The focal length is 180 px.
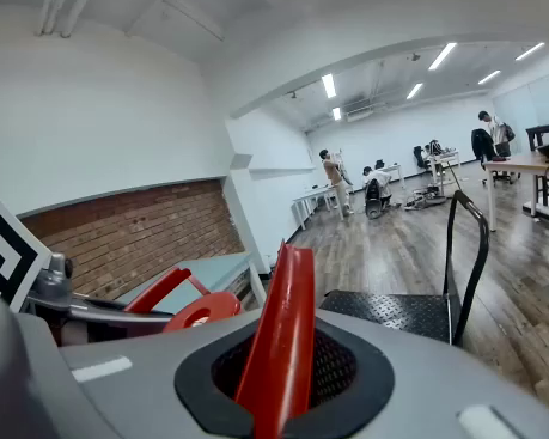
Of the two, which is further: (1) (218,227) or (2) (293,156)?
(2) (293,156)

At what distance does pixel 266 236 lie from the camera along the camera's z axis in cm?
236.2

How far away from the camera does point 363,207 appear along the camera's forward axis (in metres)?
4.076

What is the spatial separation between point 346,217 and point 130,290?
383.4cm

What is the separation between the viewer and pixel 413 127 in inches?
193.15

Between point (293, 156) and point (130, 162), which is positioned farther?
point (293, 156)

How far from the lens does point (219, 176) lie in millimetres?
1945

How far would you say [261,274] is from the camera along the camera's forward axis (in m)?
2.241

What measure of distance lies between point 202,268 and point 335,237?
2.318 meters

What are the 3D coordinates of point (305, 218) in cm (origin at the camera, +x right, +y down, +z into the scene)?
(81.8, -3.2, 465.9)

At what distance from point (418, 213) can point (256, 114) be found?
3.473 metres

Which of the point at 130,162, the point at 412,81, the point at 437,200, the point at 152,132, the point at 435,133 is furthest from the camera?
the point at 435,133

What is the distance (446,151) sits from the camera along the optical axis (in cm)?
326.6

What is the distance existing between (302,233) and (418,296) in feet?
9.634

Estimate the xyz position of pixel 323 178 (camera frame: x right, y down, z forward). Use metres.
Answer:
(1.895, -1.591, 6.694)

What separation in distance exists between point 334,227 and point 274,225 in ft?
3.992

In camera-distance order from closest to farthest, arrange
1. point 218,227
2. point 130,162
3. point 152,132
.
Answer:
point 130,162 < point 152,132 < point 218,227

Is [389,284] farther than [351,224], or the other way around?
[351,224]

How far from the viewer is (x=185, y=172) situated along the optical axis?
1.539 metres

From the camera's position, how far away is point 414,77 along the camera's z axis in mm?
3727

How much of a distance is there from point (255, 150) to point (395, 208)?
2876 mm

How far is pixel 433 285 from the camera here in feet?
3.386

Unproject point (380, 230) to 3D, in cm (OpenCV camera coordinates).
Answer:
(160.3, 16.5, 243.1)
